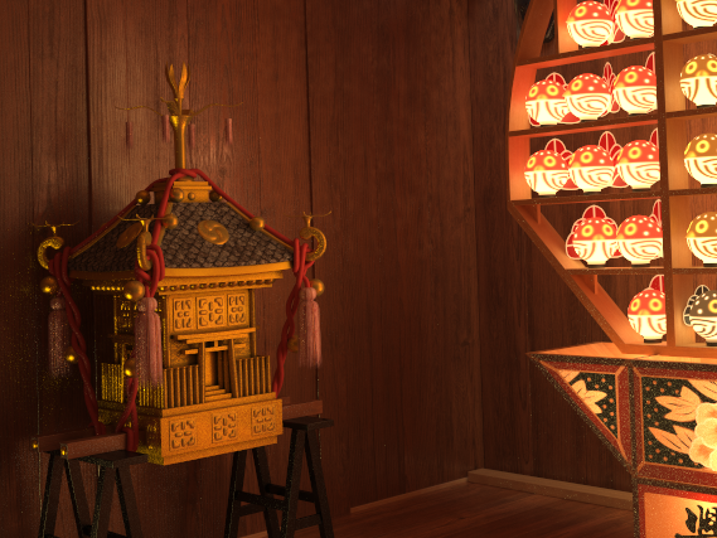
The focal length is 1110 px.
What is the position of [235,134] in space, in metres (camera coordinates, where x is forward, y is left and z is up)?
(3.81, 0.41, 0.45)

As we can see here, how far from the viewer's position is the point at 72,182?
3.47m

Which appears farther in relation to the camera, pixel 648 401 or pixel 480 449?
pixel 480 449

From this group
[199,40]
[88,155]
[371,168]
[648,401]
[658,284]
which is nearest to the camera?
[648,401]

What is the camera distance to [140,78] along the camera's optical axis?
11.8 ft

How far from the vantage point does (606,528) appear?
3.63 m

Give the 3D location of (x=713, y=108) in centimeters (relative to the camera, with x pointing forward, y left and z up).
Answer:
(291, -96, 43)

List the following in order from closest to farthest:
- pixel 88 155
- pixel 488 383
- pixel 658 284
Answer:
pixel 658 284 → pixel 88 155 → pixel 488 383

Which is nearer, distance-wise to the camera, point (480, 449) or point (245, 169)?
point (245, 169)

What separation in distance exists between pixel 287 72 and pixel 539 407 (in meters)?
1.59

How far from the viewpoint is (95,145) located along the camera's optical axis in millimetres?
3499

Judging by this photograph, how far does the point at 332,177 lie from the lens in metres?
4.06

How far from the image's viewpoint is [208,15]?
12.3ft

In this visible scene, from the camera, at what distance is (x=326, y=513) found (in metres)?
3.47

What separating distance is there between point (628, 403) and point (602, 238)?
51 cm

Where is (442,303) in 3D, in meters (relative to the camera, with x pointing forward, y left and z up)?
(4.41, -0.33, -0.13)

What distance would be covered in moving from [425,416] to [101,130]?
5.43 ft

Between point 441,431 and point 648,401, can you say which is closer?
point 648,401

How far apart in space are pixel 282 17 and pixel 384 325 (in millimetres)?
1187

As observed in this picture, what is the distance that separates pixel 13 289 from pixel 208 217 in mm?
595

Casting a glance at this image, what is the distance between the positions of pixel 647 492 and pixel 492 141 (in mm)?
1832

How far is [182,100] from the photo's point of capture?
131 inches

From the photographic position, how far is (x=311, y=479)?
3.46 meters
